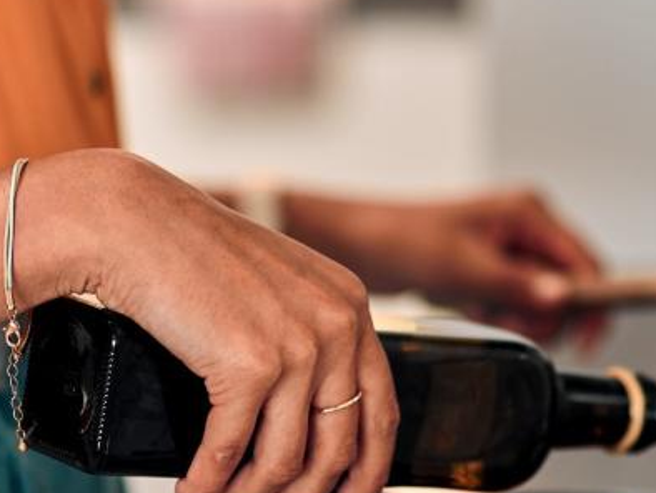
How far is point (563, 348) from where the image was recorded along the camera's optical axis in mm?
1498

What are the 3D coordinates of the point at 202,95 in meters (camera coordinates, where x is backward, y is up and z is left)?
(-3.84, 0.29, 0.24)

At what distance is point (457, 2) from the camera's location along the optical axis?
13.1 feet

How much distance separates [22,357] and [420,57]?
10.4 ft

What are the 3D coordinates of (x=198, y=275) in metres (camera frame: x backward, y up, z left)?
(-0.74, -0.01, 0.05)

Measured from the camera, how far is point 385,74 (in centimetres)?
392

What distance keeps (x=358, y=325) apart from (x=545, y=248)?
0.67 metres

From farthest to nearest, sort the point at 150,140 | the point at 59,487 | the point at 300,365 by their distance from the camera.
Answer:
the point at 150,140
the point at 59,487
the point at 300,365

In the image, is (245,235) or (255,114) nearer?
(245,235)

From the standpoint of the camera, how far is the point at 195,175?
12.7 feet

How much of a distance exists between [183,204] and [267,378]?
8cm

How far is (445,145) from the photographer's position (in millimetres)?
3859

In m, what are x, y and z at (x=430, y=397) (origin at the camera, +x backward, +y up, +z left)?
(-0.80, -0.06, -0.04)

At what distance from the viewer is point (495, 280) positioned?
138 centimetres

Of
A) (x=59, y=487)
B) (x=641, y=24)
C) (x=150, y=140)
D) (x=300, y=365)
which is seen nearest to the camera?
(x=300, y=365)

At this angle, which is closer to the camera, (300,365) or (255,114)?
(300,365)

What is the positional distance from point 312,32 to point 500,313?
254 centimetres

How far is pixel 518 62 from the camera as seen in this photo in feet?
10.4

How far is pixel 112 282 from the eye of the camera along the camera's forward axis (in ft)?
2.49

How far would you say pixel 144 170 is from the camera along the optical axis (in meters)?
0.78

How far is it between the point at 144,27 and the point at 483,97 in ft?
3.27

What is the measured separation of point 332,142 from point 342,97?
0.31 feet

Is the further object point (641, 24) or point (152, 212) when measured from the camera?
point (641, 24)
